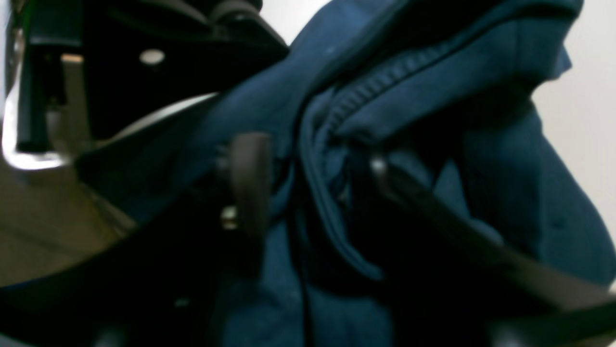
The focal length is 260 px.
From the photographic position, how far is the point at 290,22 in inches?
5.87

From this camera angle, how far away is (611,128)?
159 mm

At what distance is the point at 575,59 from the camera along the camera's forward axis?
0.520 ft

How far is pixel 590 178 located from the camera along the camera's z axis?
15.7 centimetres

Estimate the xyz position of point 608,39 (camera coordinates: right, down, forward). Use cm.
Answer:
(18.7, -8.4, 16.0)

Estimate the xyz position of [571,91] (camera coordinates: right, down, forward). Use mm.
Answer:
(160, -50, 158)

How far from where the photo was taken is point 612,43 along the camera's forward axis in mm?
160

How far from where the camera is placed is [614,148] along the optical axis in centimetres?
15.8

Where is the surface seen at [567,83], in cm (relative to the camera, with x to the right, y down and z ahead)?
(15.7, -5.5, 15.8)

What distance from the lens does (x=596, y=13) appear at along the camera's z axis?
0.160 meters

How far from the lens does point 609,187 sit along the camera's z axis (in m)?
0.157

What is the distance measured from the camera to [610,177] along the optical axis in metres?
0.158
